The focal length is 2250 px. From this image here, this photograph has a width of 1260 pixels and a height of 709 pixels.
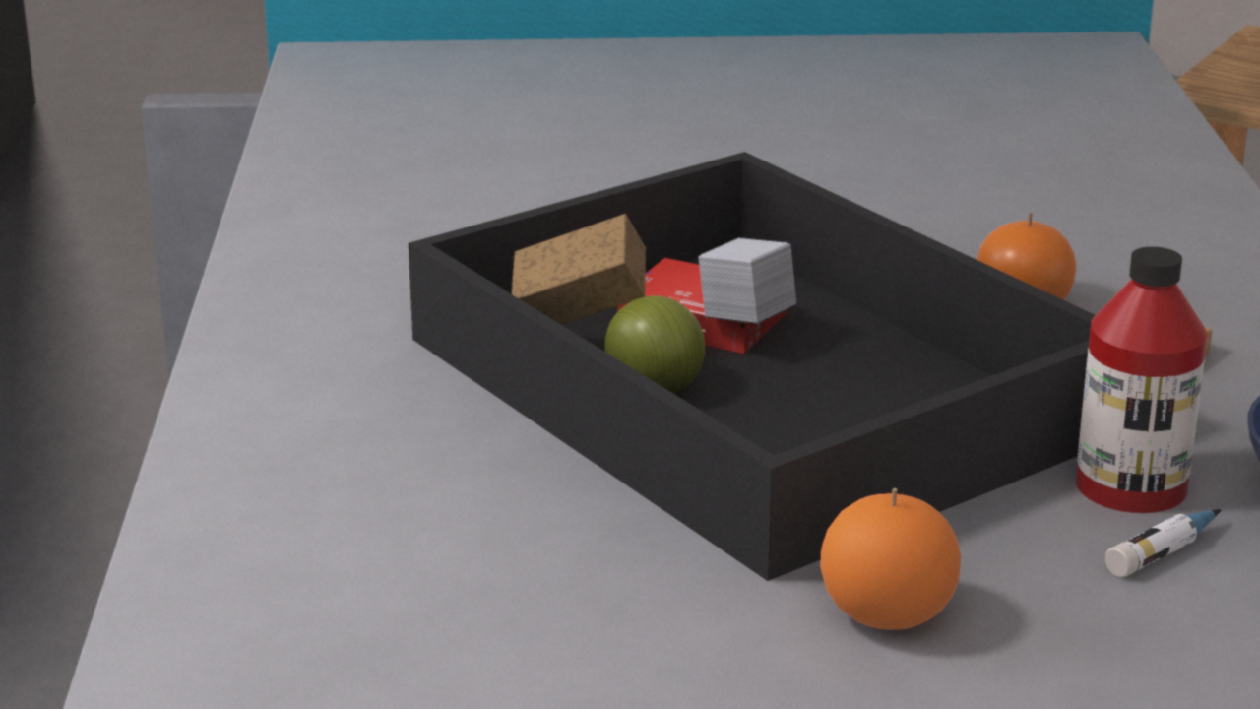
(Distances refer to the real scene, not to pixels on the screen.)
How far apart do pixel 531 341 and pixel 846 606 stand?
1.056 ft

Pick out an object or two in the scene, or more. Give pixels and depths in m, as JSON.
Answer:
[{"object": "block", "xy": [747, 281], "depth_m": 1.530}, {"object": "box", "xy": [582, 271], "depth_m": 1.496}]

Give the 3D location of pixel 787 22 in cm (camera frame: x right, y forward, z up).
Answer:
(15.4, 221.2, 32.6)

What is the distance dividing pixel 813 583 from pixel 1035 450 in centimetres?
19.7

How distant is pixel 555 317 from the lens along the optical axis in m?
1.52

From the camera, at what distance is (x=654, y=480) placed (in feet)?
4.54

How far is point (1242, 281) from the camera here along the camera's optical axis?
1.69m

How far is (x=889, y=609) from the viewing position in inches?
48.49

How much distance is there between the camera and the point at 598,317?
1.63 m

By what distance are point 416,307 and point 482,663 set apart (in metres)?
0.41

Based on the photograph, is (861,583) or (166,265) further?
(166,265)

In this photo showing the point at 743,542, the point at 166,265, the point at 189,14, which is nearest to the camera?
the point at 743,542

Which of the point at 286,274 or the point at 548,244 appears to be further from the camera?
the point at 286,274

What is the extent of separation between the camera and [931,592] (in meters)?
1.23

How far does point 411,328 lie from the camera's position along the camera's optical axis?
1.62m

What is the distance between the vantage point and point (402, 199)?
1.84 metres

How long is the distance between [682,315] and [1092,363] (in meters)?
0.28

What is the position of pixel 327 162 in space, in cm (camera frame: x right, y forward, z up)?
(-25.7, 191.3, 16.3)
